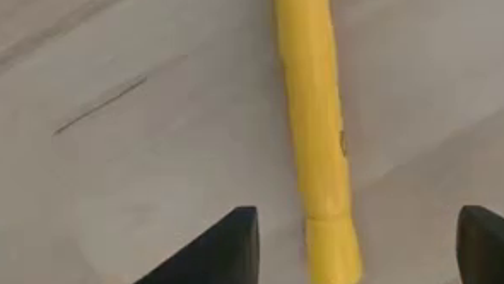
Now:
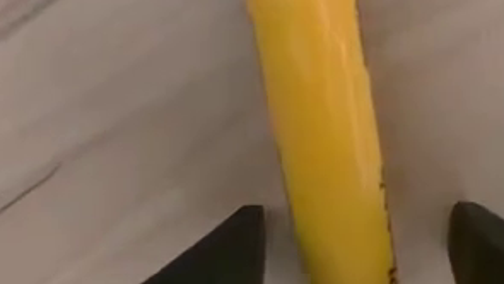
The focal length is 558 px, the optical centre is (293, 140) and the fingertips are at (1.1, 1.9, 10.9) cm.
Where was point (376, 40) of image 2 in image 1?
[335, 11]
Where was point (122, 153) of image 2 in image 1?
[185, 71]
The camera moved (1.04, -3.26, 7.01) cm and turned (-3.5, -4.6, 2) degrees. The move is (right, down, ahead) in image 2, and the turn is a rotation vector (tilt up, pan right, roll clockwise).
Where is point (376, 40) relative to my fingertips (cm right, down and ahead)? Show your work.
Same point in image 1: (335, 11)
Lens distortion: small
Without the rotation = (335, 11) rotated by (3.5, 4.6, -2) degrees = (376, -29)
Shift in y = -29 − 40 = -69 px
Pixels from centre = -29 − 140 = -169 px
Depth = (focal length × move down − pixels from centre × move ahead) / shift = (558 × (-3.26) − (-169) × 7.01) / (-69) = (-1819.08 − (-1184.69)) / (-69) = -634.39 / (-69) = 9.2 cm
Right of the camera = (x − centre x) × depth / focal length = (376 − 293) × 9.2 / 558 = 1.4 cm
Down from the camera = (y − centre y) × depth / focal length = (40 − 140) × 9.2 / 558 = -1.6 cm
From the fingertips = (right, down, depth) − fingertips = (1.4, -1.6, 9.2) − (1.1, 1.9, 10.9) = (0.3, -3.5, -1.7) cm
Is that point where the fingertips would close? no
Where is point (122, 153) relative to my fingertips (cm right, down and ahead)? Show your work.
Same point in image 1: (185, 71)
Lens distortion: small
Without the rotation = (185, 71) rotated by (3.5, 4.6, -2) degrees = (227, 40)
Shift in y = 40 − 153 = -113 px
Pixels from centre = 40 − 140 = -100 px
Depth = (focal length × move down − pixels from centre × move ahead) / shift = (558 × (-3.26) − (-100) × 7.01) / (-113) = (-1819.08 − (-701)) / (-113) = -1118.08 / (-113) = 9.9 cm
Right of the camera = (x − centre x) × depth / focal length = (122 − 293) × 9.9 / 558 = -3.0 cm
Down from the camera = (y − centre y) × depth / focal length = (153 − 140) × 9.9 / 558 = 0.2 cm
From the fingertips = (right, down, depth) − fingertips = (-3.0, 0.2, 9.9) − (1.1, 1.9, 10.9) = (-4.1, -1.7, -1.0) cm
Is that point where the fingertips would close? no
